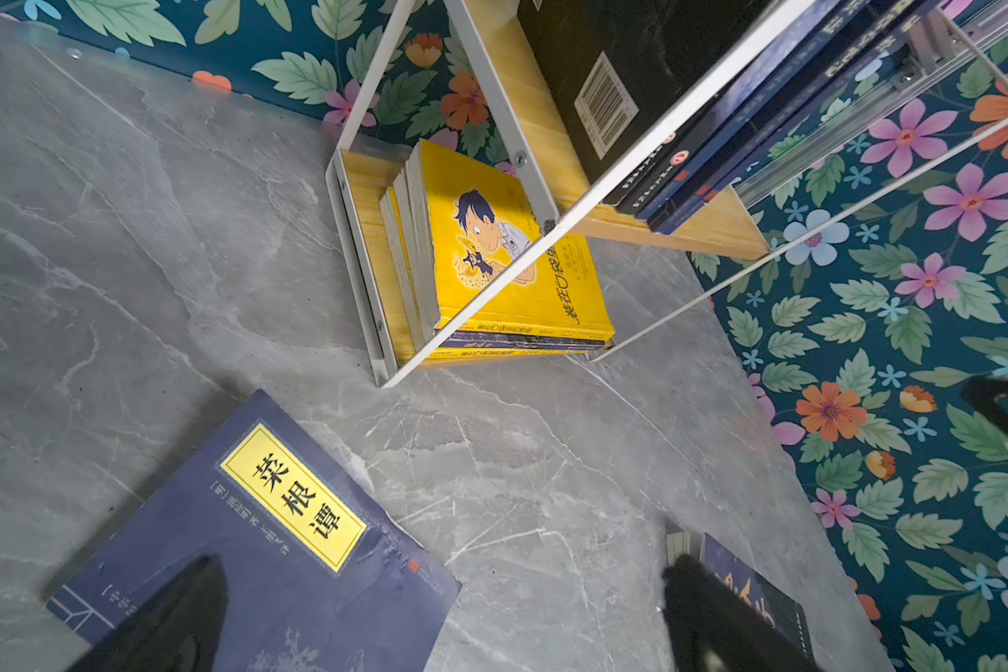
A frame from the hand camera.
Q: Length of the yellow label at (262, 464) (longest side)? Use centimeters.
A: Approximately 9.1 cm
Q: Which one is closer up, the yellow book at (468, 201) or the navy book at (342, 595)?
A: The navy book
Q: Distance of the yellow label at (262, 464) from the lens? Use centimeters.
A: Approximately 26.8 cm
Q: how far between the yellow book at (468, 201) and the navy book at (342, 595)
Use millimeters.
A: Approximately 282 mm
